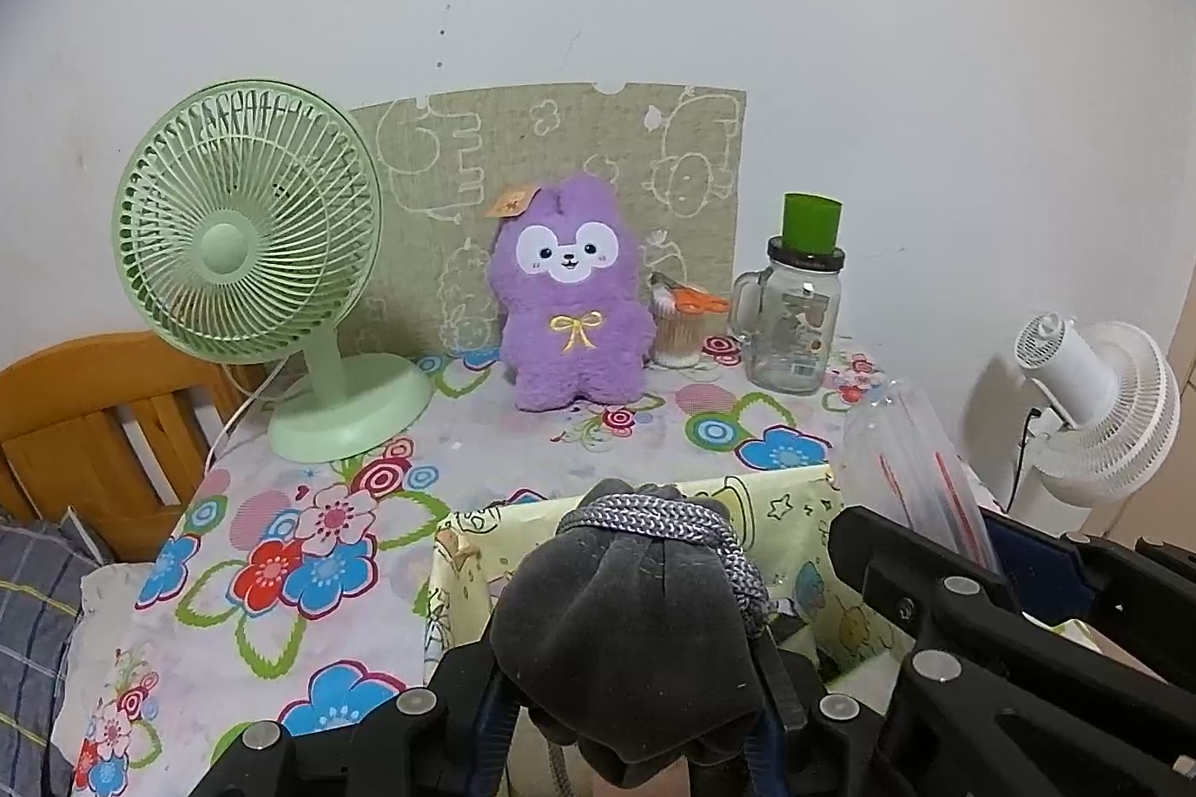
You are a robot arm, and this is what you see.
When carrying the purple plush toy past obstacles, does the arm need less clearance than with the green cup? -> no
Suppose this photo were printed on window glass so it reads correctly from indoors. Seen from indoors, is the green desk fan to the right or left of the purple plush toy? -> left
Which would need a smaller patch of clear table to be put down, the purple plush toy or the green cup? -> the green cup
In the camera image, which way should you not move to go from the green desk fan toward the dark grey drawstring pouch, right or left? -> left
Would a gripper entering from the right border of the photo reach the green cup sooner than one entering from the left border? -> yes
